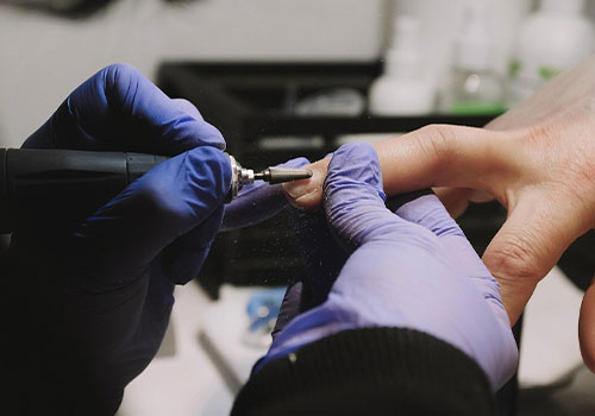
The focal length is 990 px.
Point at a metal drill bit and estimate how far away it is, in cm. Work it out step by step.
Location: (263, 175)
Endpoints: (231, 178), (311, 171)
Size in the image = √((311 − 231)² + (178 − 171)²) = 80 px
Actual size ≈ 3.1 cm
Distance from the camera = focal length × actual size / size in the image = 990 × 3.1 / 80 = 38.4 cm
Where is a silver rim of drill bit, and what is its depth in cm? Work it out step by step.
Location: (238, 177)
Endpoints: (232, 200), (237, 161)
Size in the image = √((237 − 232)² + (200 − 161)²) = 39 px
Actual size ≈ 1.5 cm
Distance from the camera = focal length × actual size / size in the image = 990 × 1.5 / 39 = 38.1 cm
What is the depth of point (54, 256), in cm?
36.9
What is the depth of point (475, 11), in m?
0.561
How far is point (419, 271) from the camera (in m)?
0.327
